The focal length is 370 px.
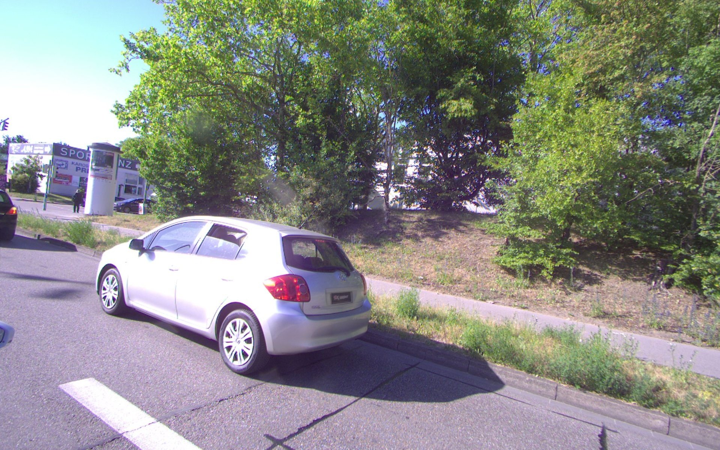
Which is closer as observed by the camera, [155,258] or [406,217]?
[155,258]

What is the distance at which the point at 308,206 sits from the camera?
13464 mm

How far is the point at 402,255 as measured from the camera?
39.2 ft

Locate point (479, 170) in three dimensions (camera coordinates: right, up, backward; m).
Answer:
(4.34, 2.31, -13.66)

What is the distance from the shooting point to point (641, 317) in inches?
306

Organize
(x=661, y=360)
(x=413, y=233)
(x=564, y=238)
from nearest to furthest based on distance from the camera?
(x=661, y=360) → (x=564, y=238) → (x=413, y=233)

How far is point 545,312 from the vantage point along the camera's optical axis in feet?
26.6

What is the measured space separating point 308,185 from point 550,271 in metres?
8.75

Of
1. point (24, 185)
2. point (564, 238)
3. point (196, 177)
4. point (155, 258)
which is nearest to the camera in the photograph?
point (155, 258)

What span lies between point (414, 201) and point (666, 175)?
361 inches

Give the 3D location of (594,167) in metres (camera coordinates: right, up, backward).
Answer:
(5.14, 1.43, -8.17)

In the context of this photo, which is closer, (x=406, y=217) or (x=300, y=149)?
(x=406, y=217)

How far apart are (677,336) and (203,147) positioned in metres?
18.4

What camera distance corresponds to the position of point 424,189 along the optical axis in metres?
15.6

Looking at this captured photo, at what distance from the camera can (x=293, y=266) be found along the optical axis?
3731 millimetres

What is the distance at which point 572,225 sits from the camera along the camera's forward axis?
10.7m

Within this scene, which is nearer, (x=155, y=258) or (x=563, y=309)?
(x=155, y=258)

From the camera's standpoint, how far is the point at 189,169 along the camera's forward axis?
17.1 meters

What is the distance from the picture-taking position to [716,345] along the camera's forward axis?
21.9 ft

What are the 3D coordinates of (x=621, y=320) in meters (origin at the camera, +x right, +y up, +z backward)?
(5.36, -1.69, -7.62)

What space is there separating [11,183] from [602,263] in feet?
187

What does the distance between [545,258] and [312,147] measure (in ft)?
36.2

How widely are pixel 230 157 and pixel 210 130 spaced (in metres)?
1.84
